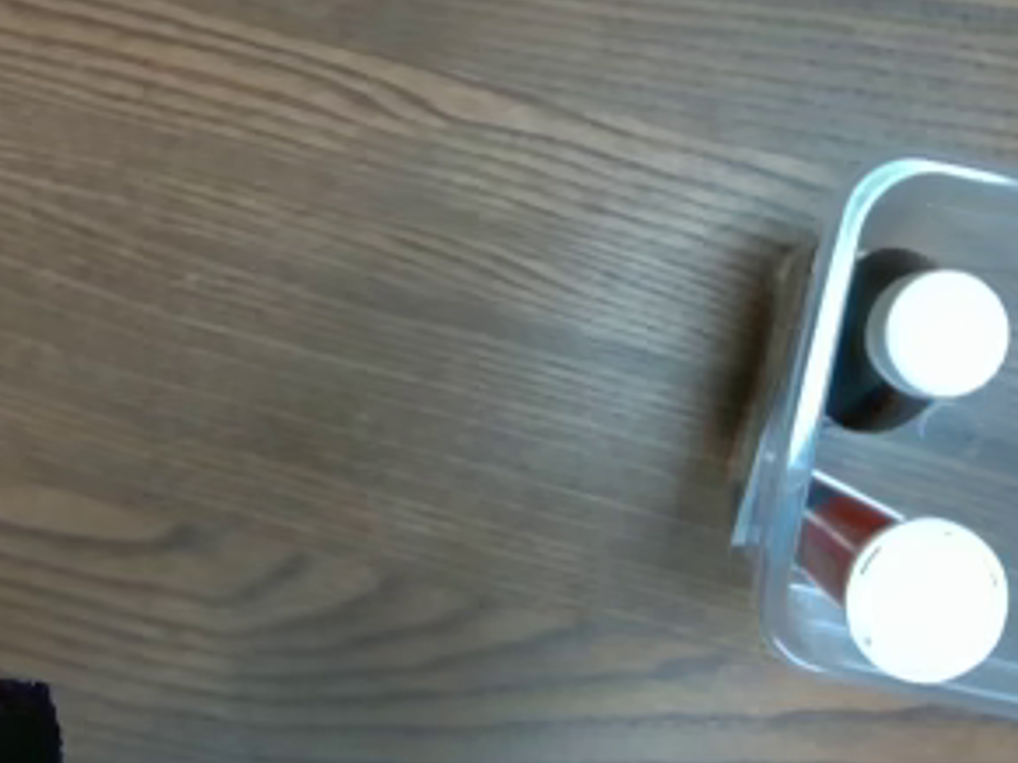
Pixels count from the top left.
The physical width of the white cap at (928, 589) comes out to 3.5 cm.
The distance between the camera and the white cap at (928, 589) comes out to 23.6 cm.
